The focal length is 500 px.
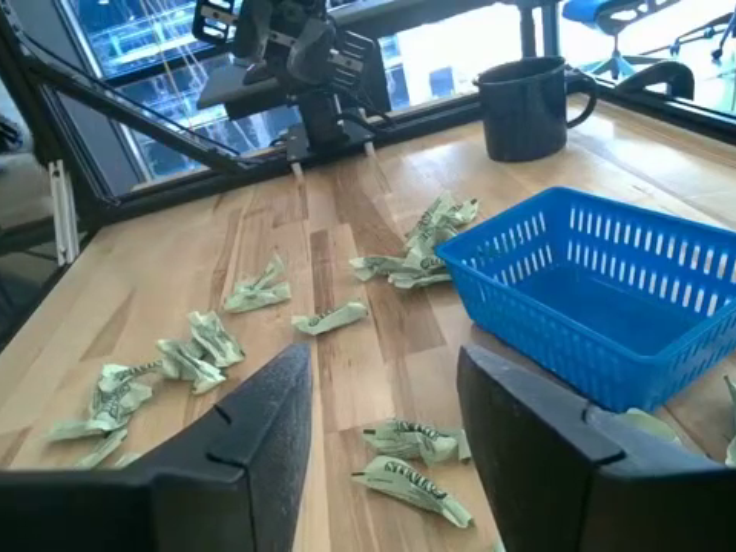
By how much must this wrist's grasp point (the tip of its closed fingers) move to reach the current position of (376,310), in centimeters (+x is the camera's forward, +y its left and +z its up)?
(26.6, -0.1, -0.7)

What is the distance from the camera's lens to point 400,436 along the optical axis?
0.272m

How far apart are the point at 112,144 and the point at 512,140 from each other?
0.553 meters

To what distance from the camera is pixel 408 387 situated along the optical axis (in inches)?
11.91

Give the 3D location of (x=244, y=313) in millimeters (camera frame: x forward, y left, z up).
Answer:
(411, 103, -31)

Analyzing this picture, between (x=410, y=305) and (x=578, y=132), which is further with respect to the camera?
(x=578, y=132)

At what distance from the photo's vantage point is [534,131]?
531 millimetres

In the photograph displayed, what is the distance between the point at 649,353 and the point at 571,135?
0.365 metres

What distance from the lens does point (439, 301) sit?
1.207ft

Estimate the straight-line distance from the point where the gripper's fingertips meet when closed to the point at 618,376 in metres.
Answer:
0.175

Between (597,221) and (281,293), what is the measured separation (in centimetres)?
24.9

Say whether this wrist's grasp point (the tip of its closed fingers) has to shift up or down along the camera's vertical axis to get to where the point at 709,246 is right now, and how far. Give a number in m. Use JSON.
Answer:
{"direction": "up", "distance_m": 0.035}

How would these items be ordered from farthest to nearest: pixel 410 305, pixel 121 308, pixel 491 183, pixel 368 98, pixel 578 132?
pixel 368 98 → pixel 578 132 → pixel 491 183 → pixel 121 308 → pixel 410 305

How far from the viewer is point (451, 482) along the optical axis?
24.3 cm

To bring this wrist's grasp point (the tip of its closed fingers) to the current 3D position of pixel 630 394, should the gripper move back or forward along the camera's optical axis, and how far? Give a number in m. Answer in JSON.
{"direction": "forward", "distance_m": 0.131}

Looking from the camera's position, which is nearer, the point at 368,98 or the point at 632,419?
the point at 632,419

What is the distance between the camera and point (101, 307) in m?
0.478

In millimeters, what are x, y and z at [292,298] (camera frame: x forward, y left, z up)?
(416, 64, -19)

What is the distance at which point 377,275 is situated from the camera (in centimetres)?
41.7

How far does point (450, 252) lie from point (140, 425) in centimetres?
23.6

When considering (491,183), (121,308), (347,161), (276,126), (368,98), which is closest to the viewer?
(121,308)

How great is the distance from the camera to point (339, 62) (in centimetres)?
53.3

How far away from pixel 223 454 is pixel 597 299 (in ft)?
1.047

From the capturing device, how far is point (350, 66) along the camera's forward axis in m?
0.535

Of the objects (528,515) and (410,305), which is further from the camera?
(410,305)

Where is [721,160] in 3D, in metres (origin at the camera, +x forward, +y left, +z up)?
(0.453, -0.313, 0.103)

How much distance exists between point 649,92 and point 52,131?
730 millimetres
